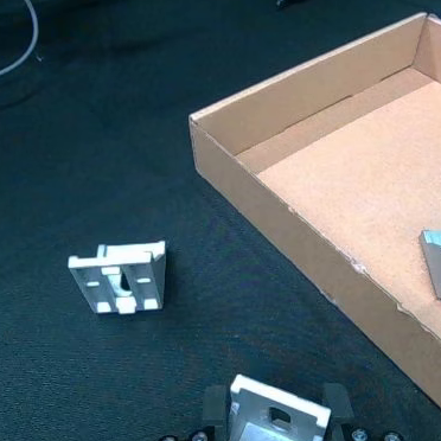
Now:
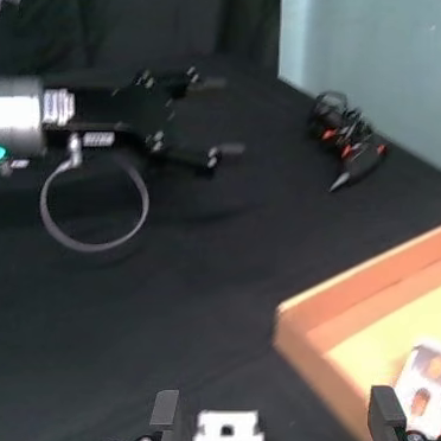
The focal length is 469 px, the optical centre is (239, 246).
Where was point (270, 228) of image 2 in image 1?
[202, 52]
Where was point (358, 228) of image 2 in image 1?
[308, 44]
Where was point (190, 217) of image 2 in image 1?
[105, 49]
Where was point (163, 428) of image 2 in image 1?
on the gripper
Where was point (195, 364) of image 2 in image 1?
[99, 199]
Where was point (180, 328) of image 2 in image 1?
[85, 164]
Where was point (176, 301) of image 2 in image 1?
[82, 137]
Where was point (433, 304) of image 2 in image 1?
[391, 115]
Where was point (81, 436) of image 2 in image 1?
out of view
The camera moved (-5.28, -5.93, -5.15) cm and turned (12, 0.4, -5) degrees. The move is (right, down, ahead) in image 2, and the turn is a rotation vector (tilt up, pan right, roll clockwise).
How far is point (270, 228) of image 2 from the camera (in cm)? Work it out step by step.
Match in image 1: (202, 52)
Lens distortion: small
With the camera's turn undone = (202, 52) rotated by (-12, -0.4, 5) degrees = (213, 157)
Disparity in y = 157 - 228 = -71 px
Pixels from centre = 157 - 246 = -89 px
Depth = (focal length * move down - pixels from centre * move ahead) / disparity = (469 * (-5.93) - (-89) * (-5.15)) / (-71) = (-2781.17 - 458.35) / (-71) = -3239.52 / (-71) = 45.6 cm
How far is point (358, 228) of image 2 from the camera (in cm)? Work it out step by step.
Match in image 1: (308, 44)
Lens distortion: small
With the camera's turn undone = (308, 44) rotated by (-12, -0.4, 5) degrees = (313, 158)
Disparity in y = 158 - 228 = -70 px
Pixels from centre = 158 - 246 = -88 px
Depth = (focal length * move down - pixels from centre * move ahead) / disparity = (469 * (-5.93) - (-88) * (-5.15)) / (-70) = (-2781.17 - 453.2) / (-70) = -3234.37 / (-70) = 46.2 cm
